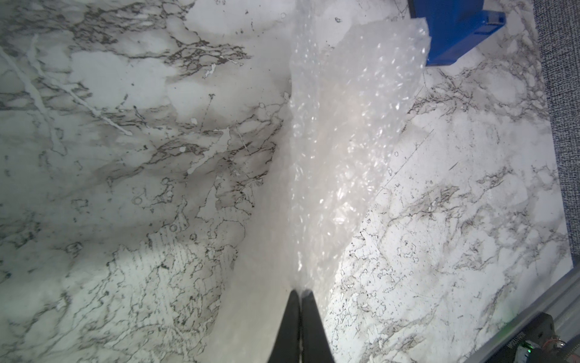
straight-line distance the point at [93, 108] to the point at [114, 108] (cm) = 1
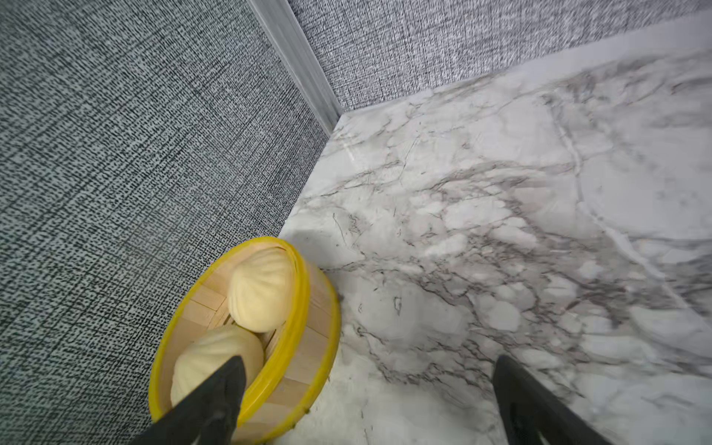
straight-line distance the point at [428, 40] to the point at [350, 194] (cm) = 28
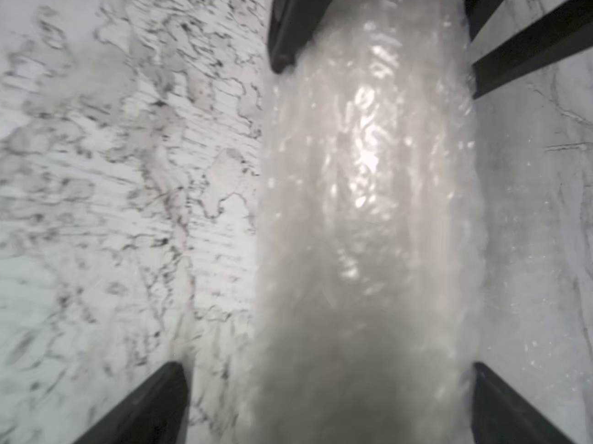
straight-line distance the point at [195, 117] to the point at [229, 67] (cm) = 3
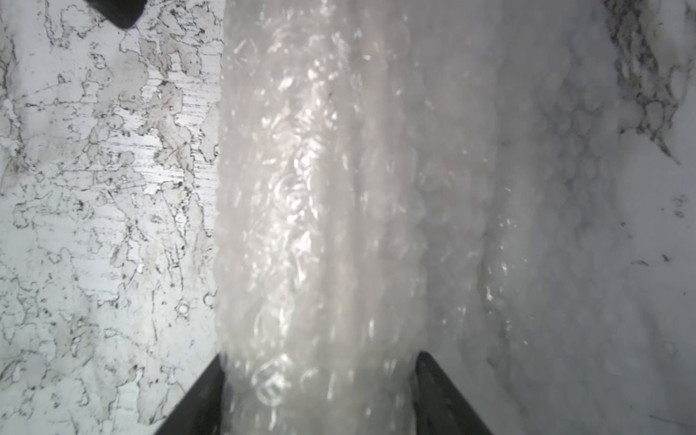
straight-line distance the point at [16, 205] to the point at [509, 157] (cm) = 24
